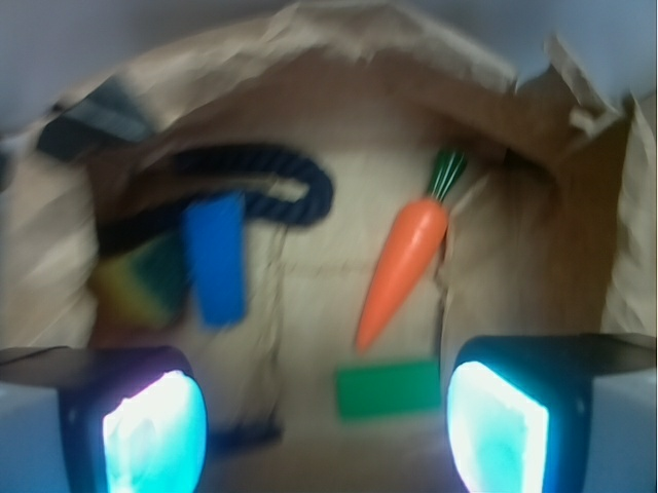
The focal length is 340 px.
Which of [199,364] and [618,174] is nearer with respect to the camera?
[618,174]

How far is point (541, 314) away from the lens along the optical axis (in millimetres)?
193

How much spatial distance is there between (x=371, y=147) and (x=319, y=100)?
0.043 m

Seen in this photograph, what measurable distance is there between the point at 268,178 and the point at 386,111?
0.073m

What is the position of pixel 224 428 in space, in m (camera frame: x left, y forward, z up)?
(0.050, 0.188, -0.100)

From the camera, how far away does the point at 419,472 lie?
18.7 centimetres

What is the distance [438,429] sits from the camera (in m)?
0.190

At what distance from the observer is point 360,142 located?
7.75 inches

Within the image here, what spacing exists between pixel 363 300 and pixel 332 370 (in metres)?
0.044

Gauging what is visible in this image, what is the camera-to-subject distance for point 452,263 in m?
0.199

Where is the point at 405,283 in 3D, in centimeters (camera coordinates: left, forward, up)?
(-5.2, 19.0, -1.8)

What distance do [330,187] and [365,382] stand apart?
0.371 ft

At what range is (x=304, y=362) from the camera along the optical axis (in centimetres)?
19.6

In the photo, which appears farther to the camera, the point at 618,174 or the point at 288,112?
the point at 288,112

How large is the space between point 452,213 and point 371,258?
55 mm

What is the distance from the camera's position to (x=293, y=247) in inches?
7.83

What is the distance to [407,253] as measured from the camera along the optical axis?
0.618 feet

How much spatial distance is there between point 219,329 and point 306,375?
0.057 meters

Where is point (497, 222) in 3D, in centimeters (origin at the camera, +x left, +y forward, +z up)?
(-11.0, 19.8, 1.7)

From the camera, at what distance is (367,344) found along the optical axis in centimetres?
19.5
